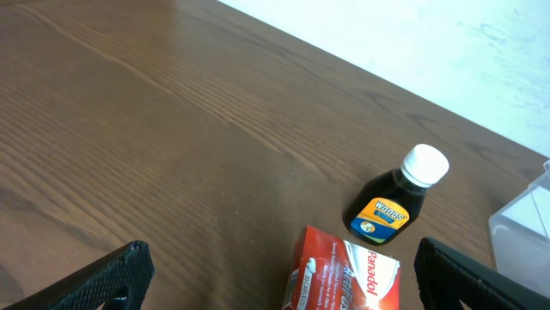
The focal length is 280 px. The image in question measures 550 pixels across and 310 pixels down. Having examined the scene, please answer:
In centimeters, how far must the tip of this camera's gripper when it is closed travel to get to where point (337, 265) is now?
14.3

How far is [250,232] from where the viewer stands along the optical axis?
25.6cm

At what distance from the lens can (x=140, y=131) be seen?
0.305 m

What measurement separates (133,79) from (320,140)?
0.259 m

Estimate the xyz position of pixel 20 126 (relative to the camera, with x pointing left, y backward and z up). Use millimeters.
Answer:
(250, -268, 29)

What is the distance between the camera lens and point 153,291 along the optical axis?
8.00 inches

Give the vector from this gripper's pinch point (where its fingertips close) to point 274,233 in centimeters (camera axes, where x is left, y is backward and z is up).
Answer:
(0.2, -16.7, -3.9)

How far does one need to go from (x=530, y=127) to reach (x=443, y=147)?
8.63 inches

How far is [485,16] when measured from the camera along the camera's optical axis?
0.457 metres

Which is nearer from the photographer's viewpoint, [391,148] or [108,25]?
[391,148]

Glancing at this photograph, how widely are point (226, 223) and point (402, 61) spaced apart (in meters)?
0.484

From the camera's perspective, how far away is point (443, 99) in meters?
0.557

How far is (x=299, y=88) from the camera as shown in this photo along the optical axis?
1.509ft

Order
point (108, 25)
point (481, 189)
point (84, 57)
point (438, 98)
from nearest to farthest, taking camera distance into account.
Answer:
point (84, 57), point (481, 189), point (108, 25), point (438, 98)

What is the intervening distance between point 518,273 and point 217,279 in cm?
30.8

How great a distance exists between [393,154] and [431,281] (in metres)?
0.341

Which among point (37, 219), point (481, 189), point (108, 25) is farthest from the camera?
point (108, 25)

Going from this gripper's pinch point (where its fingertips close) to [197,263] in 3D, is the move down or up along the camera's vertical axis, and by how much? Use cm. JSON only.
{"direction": "down", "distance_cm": 5.3}

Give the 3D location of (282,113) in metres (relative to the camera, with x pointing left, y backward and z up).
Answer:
(-0.007, -0.399, 0.060)

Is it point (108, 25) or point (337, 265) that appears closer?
point (337, 265)

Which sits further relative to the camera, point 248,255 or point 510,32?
point 510,32

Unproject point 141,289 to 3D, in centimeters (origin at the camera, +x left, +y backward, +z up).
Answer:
(4.4, -8.9, -4.3)

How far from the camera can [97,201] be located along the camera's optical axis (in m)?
0.239

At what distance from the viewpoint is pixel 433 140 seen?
46.1cm

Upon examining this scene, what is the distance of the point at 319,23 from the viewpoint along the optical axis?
0.577 m

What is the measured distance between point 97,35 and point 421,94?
588 mm

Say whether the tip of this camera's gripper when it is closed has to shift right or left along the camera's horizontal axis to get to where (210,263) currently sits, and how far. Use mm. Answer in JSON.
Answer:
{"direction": "left", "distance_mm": 54}
